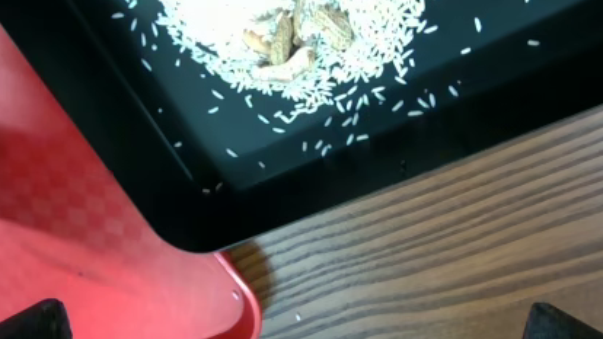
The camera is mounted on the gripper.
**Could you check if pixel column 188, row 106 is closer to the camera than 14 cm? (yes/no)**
no

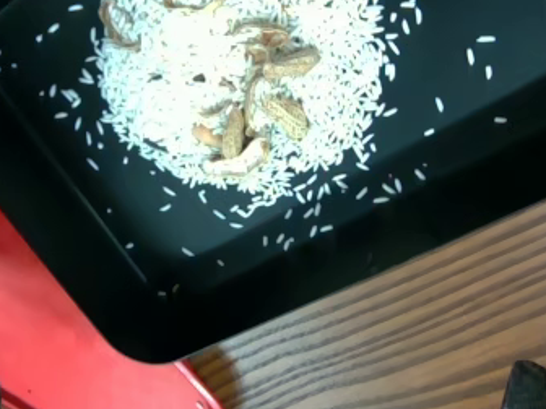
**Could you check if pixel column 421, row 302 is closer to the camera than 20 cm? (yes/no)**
no

